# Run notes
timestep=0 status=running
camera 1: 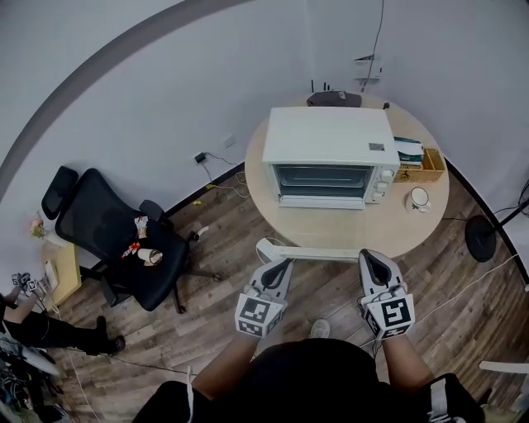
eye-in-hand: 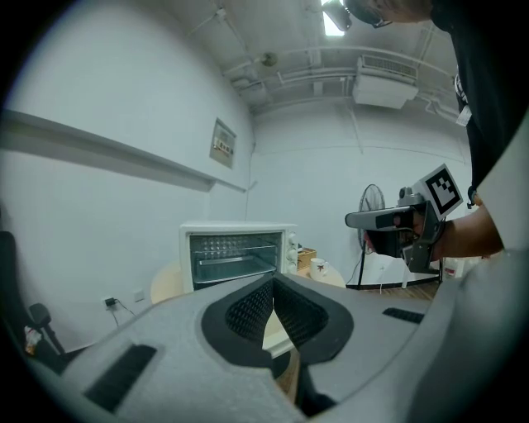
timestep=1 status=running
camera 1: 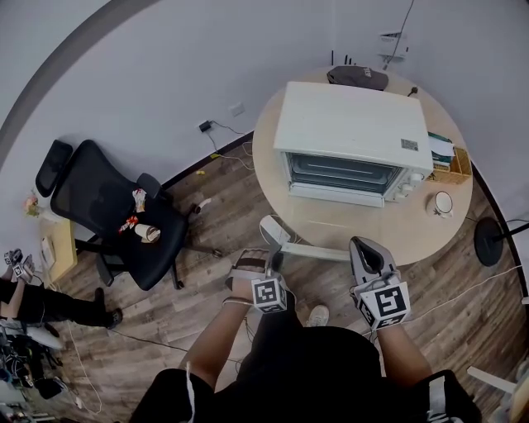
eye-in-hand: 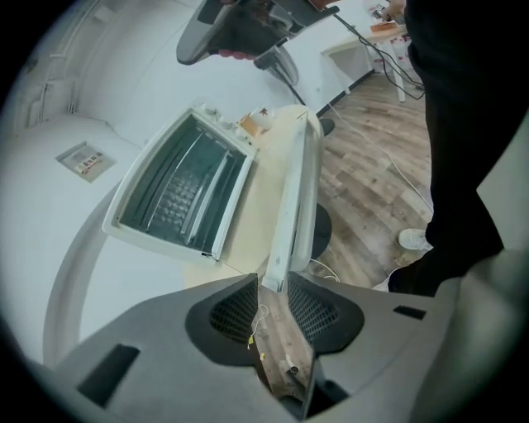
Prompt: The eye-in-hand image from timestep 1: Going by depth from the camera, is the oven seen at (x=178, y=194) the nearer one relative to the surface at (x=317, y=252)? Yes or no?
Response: yes

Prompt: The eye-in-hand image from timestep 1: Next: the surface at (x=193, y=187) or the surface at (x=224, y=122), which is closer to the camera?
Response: the surface at (x=224, y=122)

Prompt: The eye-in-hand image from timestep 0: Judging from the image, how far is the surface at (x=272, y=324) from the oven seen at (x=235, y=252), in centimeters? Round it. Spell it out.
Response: forty centimetres

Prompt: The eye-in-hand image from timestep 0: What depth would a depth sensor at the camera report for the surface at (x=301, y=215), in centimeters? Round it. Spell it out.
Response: one hundred seventy-seven centimetres

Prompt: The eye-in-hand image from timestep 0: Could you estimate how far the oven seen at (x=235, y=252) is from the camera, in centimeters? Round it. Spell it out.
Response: sixty-two centimetres

